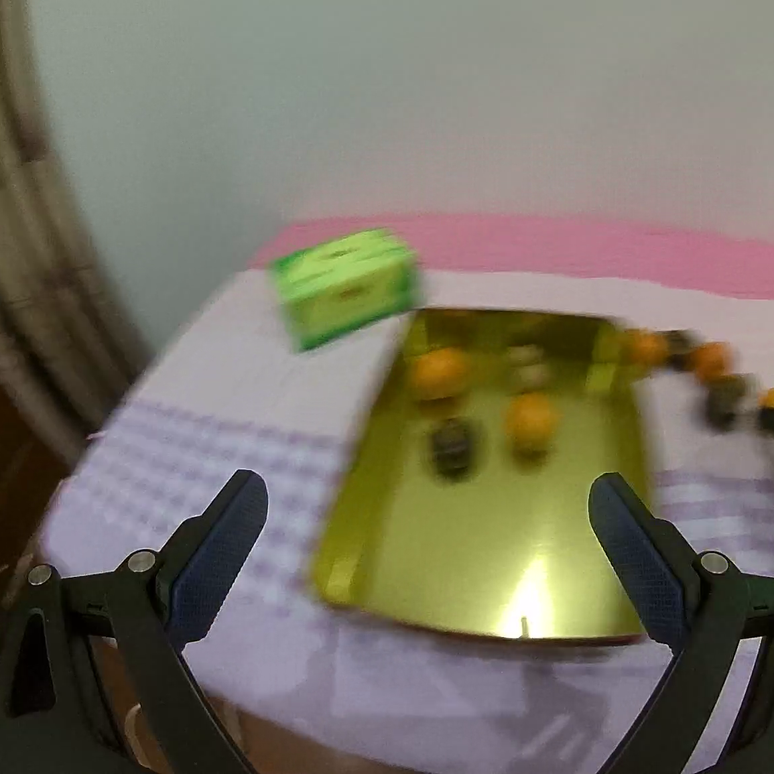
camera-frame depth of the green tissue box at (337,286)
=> The depth is 361 mm.
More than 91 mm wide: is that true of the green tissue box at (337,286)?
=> yes
